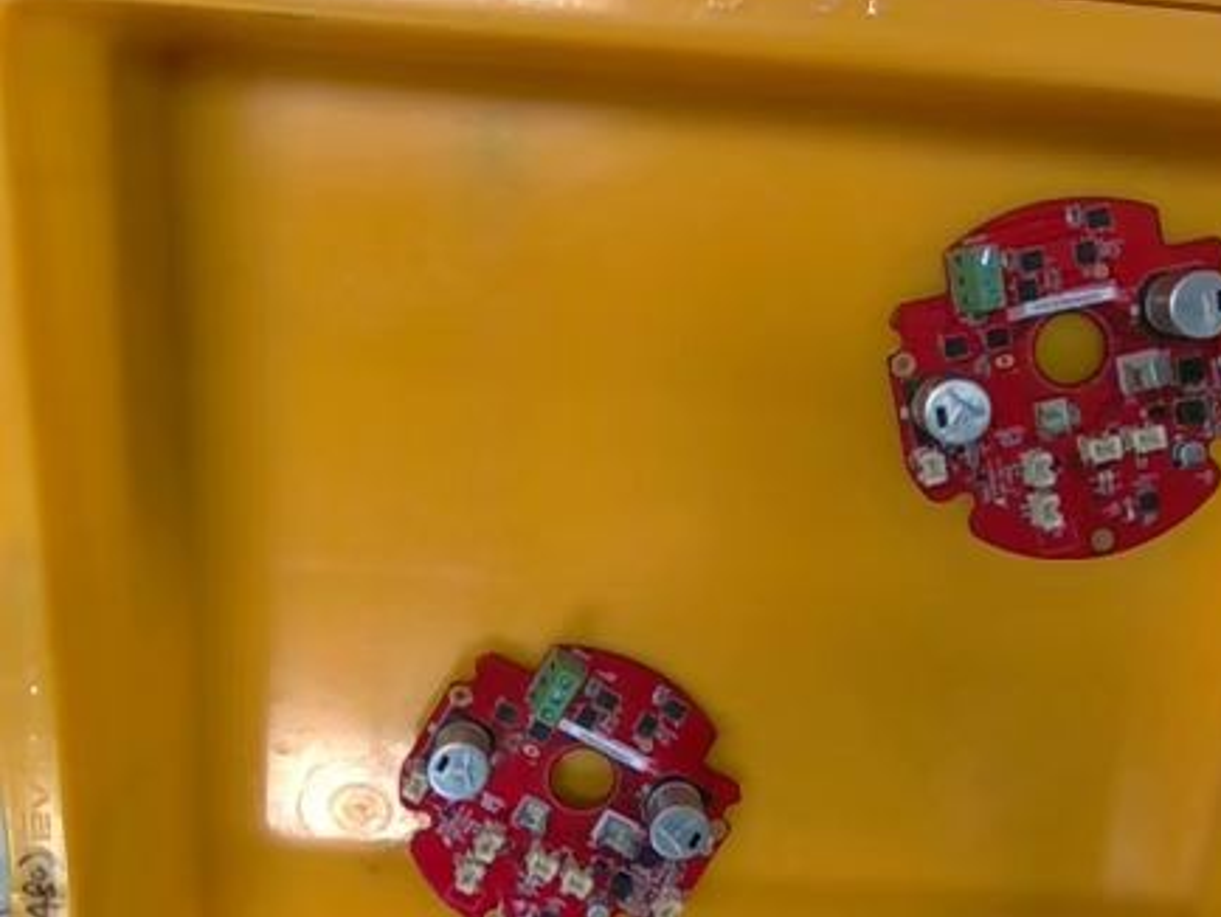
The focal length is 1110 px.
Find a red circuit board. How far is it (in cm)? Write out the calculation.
Position in the image: (1109, 459)
Edges: (1041, 205), (1111, 552)
Apparent span = √((1111 - 1041)² + (552 - 205)²) = 354 px
Actual span ≈ 9.0 cm
Distance = focal length · actual span / apparent span = 1110 · 9.0 / 354 = 28.2 cm
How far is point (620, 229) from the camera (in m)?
0.274
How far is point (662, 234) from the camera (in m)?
0.275
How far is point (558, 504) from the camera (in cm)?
29.6
